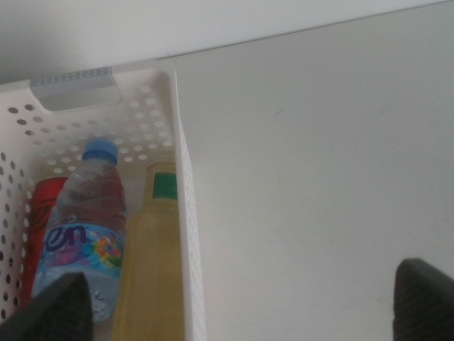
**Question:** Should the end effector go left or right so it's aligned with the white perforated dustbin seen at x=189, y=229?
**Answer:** Left

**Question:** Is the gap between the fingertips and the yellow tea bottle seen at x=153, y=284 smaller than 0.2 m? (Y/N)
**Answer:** N

